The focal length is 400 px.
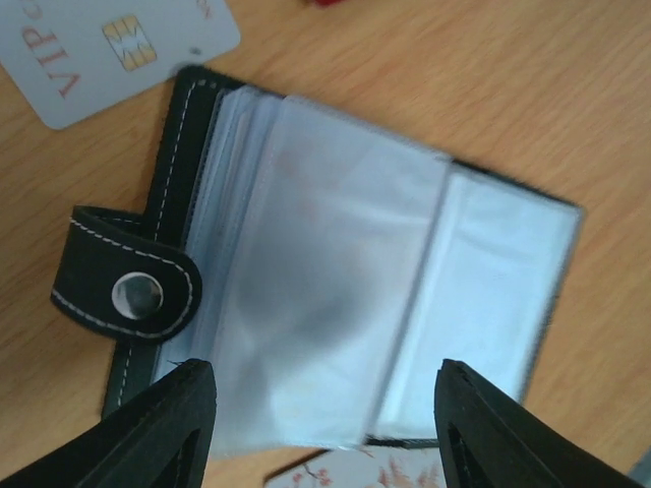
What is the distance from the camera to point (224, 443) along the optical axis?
11.5 cm

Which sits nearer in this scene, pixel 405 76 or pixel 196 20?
pixel 196 20

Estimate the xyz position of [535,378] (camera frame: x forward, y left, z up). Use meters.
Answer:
(0.171, -0.093, -0.060)

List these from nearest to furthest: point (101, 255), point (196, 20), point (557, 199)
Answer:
point (101, 255), point (196, 20), point (557, 199)

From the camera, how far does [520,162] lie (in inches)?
5.79

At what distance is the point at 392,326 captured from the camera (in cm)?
12.3

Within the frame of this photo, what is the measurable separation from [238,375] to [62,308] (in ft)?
0.158

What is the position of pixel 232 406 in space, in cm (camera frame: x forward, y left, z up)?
(11.2, 2.5, -4.7)

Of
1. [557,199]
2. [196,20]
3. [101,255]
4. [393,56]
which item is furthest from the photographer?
[557,199]

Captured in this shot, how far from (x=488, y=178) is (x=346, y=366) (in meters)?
0.078

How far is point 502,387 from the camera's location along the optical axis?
5.96 inches

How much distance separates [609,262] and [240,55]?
0.175 metres

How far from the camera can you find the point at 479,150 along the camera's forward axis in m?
0.140

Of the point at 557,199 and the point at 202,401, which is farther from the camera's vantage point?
the point at 557,199

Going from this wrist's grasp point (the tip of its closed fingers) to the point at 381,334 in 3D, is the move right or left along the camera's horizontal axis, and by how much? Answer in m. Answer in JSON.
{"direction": "right", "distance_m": 0.018}

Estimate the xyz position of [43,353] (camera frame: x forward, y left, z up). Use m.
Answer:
(0.103, 0.073, -0.029)

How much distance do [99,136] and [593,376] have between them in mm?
222

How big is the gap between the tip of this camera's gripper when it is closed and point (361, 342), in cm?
2.8

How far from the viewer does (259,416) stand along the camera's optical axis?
0.117m

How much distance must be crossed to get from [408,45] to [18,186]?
114mm

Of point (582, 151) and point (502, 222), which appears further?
point (582, 151)

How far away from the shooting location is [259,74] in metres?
0.110

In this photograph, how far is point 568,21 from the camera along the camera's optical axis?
0.470 feet

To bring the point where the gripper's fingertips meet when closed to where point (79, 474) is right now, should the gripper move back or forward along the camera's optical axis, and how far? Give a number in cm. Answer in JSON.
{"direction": "back", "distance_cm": 4.4}

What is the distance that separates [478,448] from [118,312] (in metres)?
0.076

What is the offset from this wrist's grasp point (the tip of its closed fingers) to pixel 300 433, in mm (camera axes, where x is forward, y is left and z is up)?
(28, 7, -26)

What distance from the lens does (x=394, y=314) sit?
0.122m
